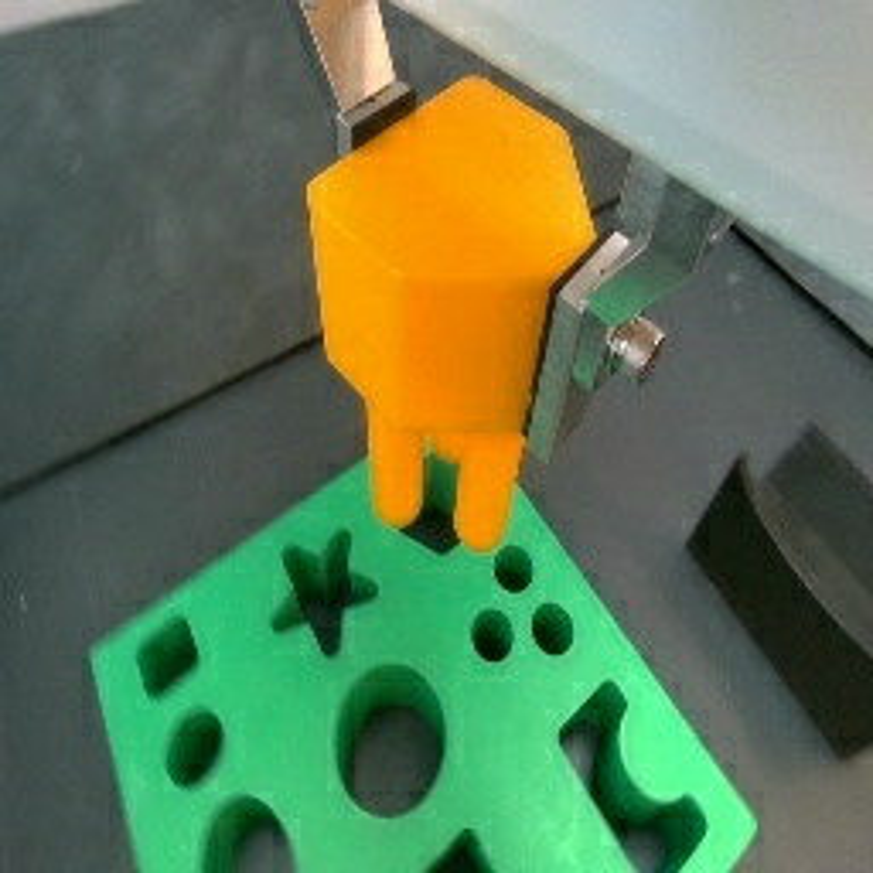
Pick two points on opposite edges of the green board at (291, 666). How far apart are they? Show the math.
Real size ≈ 27.5 cm
Edge pixels: (97, 666), (642, 666)
Size in pixels = 642 - 97 = 545 px
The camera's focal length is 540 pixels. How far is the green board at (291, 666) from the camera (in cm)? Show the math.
Depth = focal length × real size / size in pixels = 540 × 27.5 / 545 = 27.2 cm
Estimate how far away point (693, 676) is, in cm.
31.6
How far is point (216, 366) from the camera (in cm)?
41.1
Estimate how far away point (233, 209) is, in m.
0.403
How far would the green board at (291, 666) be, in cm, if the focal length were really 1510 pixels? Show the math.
Depth = focal length × real size / size in pixels = 1510 × 27.5 / 545 = 76.2 cm
